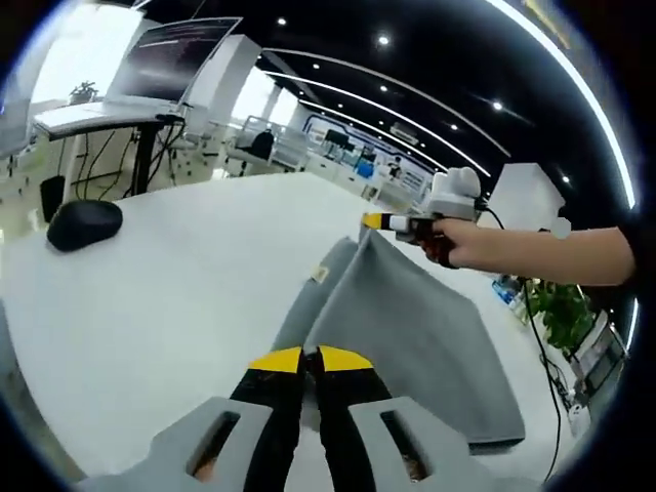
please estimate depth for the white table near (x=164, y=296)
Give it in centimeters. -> I'd estimate 14.3 centimeters.
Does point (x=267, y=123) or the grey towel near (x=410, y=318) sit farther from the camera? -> Point (x=267, y=123), it's more distant.
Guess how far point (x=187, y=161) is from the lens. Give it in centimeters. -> About 285.8 centimeters.
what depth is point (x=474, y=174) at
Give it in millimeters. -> It's roughly 229 millimeters from the lens.
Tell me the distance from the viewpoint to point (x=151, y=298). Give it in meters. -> It's about 0.134 meters away.
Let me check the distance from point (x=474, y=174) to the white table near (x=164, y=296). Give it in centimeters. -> It comes to 37.8 centimeters.
